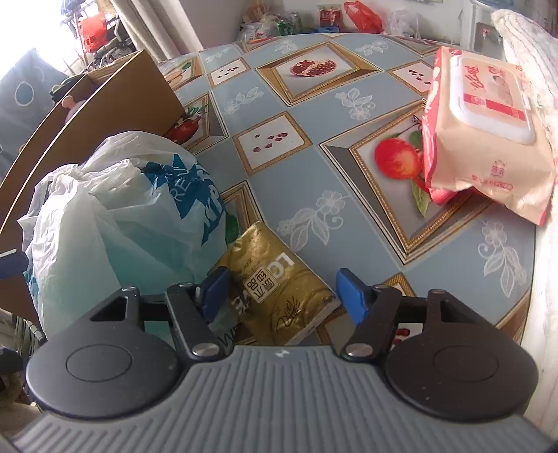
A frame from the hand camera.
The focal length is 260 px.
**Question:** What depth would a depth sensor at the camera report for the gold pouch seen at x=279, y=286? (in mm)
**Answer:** It's about 135 mm away.

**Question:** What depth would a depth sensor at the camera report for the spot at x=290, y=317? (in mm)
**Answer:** It's about 130 mm away.

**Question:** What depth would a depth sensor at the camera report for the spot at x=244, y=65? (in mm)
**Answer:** It's about 385 mm away.

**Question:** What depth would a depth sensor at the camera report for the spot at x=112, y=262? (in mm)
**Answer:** It's about 133 mm away.

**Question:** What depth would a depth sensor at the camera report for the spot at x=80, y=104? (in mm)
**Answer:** It's about 375 mm away.

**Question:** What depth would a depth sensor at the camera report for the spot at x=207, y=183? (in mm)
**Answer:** It's about 205 mm away.

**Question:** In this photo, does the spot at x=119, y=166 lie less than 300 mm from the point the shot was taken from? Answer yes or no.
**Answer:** Yes

